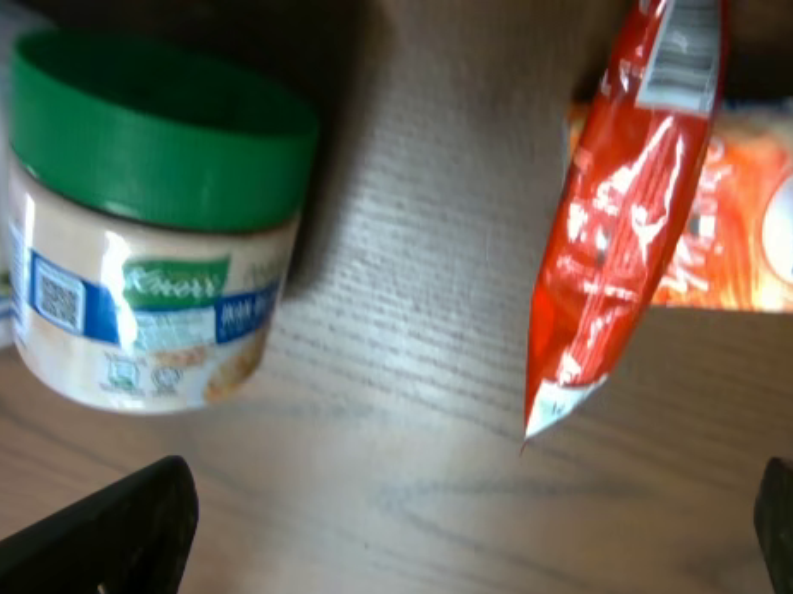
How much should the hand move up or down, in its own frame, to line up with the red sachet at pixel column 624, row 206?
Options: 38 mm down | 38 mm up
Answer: 38 mm up
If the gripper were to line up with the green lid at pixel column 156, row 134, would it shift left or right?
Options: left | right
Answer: left
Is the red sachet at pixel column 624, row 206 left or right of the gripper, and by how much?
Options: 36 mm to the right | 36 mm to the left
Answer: 36 mm to the right
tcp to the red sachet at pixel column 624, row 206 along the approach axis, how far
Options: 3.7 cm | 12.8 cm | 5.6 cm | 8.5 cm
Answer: 5.6 cm
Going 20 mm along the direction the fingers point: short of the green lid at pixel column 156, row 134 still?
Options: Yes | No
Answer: Yes
